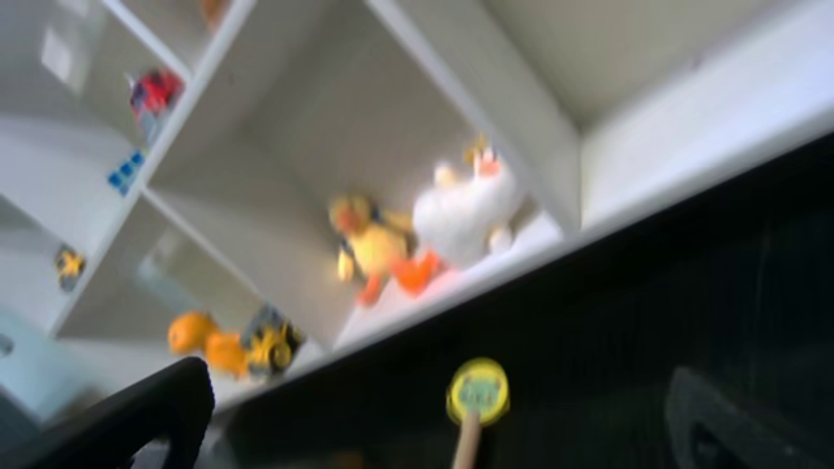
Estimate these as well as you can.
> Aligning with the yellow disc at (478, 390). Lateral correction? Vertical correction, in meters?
Right by 0.051 meters, down by 0.214 meters
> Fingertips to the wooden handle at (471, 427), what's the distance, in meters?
0.273 meters
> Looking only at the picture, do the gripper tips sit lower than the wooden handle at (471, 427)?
No
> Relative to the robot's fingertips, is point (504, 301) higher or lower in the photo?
Higher
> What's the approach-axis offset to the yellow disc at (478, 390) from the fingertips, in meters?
0.188 meters
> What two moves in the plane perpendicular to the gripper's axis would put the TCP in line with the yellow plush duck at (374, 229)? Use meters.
Left by 0.055 meters, down by 0.158 meters
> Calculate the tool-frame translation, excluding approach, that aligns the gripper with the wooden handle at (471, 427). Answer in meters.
Right by 0.042 meters, down by 0.221 meters
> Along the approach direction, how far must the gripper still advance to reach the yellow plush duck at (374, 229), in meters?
0.378 meters
